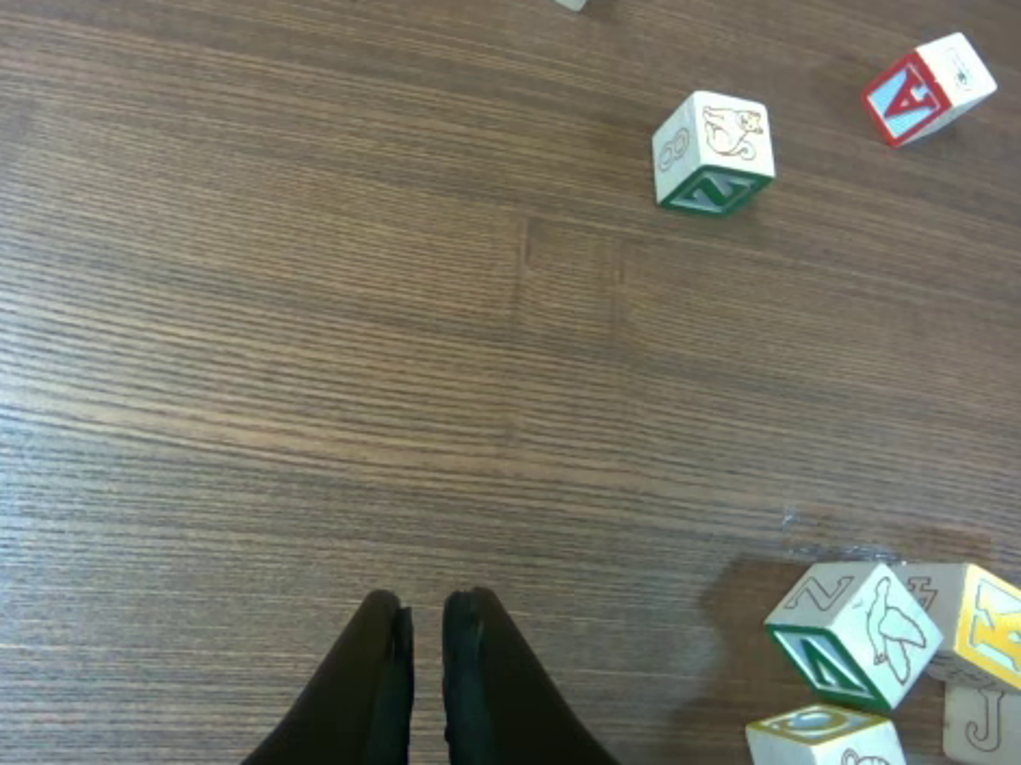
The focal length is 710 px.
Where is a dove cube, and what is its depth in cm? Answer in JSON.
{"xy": [853, 627], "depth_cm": 20.1}
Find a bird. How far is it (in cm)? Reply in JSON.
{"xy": [896, 633], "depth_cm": 20.4}
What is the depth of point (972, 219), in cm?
30.6
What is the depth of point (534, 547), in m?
0.216
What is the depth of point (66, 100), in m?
0.220
